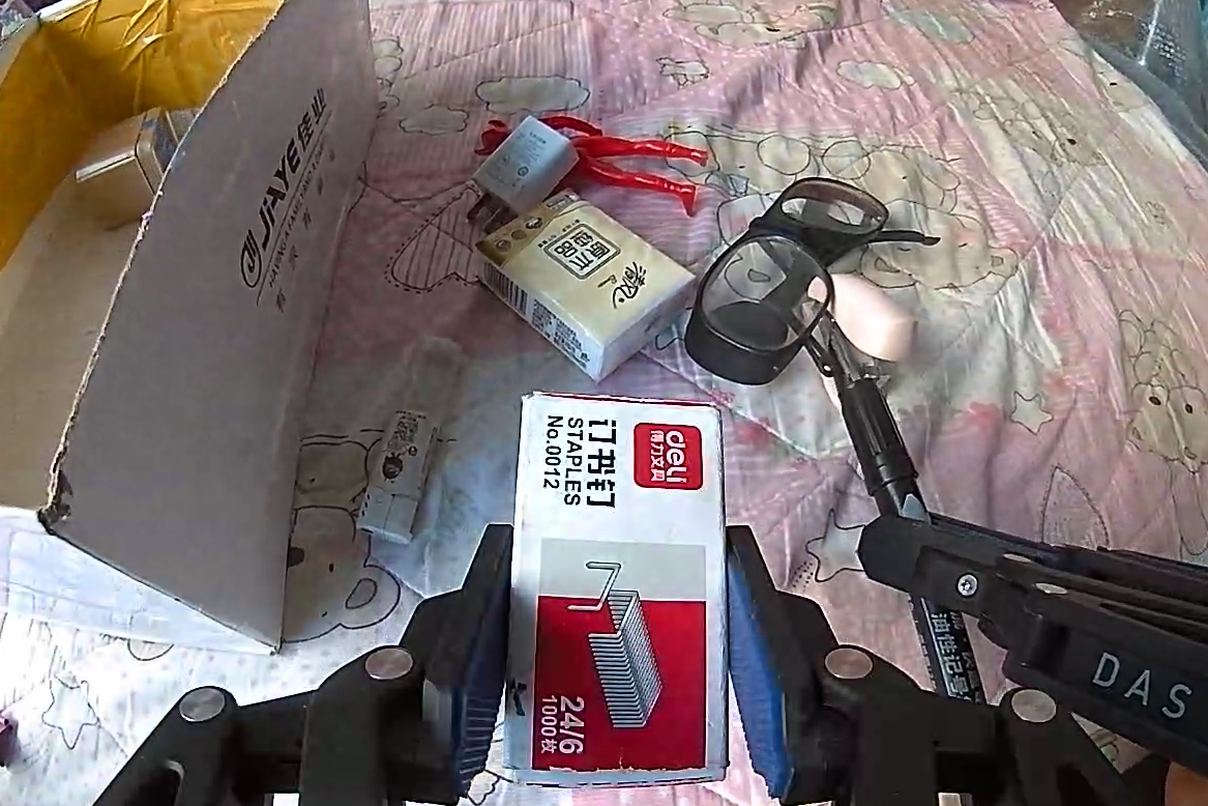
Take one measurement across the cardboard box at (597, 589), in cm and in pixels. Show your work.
Real size ≈ 3.7 cm
Endpoints: (512, 589), (725, 589)
Size in the image = 725 − 512 = 213 px
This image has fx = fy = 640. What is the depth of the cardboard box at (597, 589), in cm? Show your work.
Distance = focal length × real size / size in the image = 640 × 3.7 / 213 = 11.1 cm
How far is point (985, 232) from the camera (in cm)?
33.0
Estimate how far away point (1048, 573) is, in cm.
10.7
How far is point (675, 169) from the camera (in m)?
0.328
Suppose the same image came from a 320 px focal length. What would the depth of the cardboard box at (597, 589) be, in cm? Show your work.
Distance = focal length × real size / size in the image = 320 × 3.7 / 213 = 5.6 cm
